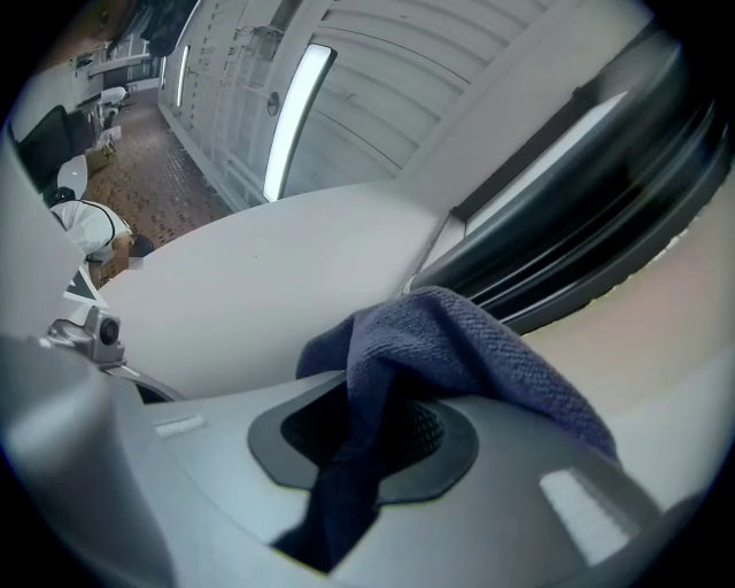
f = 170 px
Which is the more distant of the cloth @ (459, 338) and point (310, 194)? Point (310, 194).
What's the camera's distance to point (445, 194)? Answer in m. 0.795 meters.
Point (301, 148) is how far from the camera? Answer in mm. 1182 millimeters.
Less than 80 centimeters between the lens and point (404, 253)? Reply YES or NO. YES.
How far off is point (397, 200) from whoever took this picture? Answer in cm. 54.8 centimeters.
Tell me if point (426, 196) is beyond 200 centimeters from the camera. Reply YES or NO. NO.
